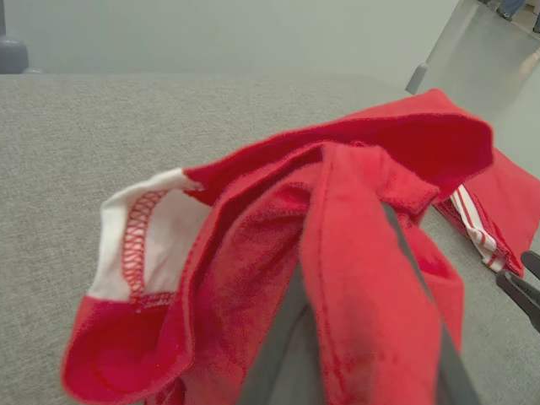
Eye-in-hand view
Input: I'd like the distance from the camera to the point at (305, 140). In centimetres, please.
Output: 10.6 cm.
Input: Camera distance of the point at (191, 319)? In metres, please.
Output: 0.106 m.
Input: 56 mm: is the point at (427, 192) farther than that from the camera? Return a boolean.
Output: True
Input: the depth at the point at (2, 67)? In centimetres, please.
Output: 63.0 cm.
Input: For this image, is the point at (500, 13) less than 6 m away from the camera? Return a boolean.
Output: True
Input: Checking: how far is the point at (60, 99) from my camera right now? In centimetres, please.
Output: 34.2 cm.
